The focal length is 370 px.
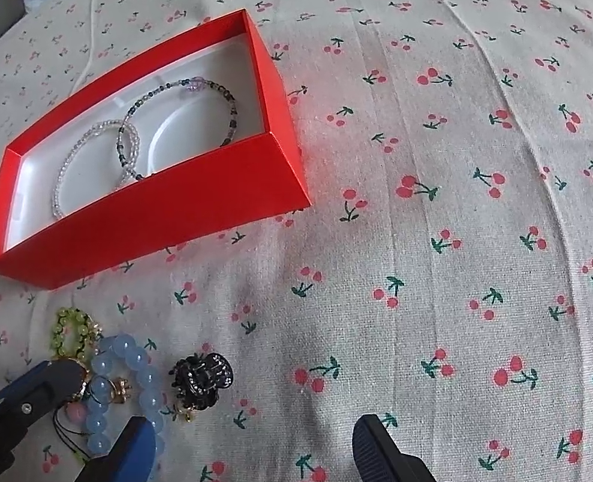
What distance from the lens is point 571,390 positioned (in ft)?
0.353

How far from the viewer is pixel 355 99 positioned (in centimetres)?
18.7

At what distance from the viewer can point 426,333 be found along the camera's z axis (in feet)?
0.435

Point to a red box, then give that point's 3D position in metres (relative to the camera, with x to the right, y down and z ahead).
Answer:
(157, 211), at (-0.059, -0.015, 0.152)

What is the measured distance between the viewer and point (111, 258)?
0.182 meters

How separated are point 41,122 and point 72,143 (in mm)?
30

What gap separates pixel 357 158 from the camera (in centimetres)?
17.3

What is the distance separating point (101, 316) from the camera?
181 millimetres

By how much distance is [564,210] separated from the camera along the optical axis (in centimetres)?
13.5

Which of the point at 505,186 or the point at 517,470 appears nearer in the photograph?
the point at 517,470

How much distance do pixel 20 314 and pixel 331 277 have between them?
20.7 cm

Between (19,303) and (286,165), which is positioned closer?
(286,165)

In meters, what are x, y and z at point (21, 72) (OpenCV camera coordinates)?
(-0.302, -0.223, 0.313)

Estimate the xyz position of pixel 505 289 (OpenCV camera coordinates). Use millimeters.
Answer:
(84, 15, 131)

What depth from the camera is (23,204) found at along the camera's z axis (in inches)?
7.42

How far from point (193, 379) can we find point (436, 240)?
11.6cm

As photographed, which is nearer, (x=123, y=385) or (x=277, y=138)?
(x=277, y=138)

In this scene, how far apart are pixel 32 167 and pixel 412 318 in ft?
0.785
